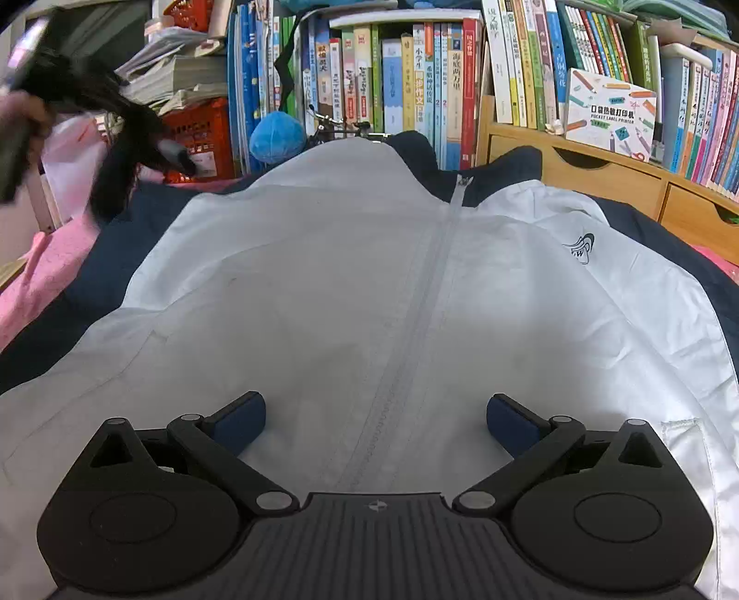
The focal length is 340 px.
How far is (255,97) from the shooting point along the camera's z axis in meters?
0.40

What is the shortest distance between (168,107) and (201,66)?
0.301 ft

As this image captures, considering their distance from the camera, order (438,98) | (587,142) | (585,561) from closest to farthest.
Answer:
(585,561), (587,142), (438,98)

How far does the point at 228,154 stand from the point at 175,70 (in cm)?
16.6

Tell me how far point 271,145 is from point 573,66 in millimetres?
412

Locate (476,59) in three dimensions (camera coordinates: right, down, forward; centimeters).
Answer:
(11.4, -29.8, 30.2)

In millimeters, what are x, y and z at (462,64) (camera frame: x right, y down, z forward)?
(106, -314, 333)

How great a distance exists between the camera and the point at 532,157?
1.053 feet

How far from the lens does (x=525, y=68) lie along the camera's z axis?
32.9 centimetres

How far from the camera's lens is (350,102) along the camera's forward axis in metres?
0.41

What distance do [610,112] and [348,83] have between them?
340mm

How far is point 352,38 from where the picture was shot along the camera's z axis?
34.9cm

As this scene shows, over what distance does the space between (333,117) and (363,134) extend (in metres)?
0.06

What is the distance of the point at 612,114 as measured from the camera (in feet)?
0.91

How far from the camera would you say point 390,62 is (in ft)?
1.20

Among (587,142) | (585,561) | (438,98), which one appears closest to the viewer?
(585,561)

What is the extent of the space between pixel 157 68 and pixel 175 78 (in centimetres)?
6.8

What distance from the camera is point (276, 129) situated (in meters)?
0.38

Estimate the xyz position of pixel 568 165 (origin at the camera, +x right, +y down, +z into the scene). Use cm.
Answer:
(22.3, -17.9, 33.0)

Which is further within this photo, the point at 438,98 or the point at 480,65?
the point at 438,98

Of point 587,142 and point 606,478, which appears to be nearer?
point 606,478

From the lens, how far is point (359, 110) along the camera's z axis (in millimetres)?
412

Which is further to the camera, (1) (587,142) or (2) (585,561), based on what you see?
(1) (587,142)
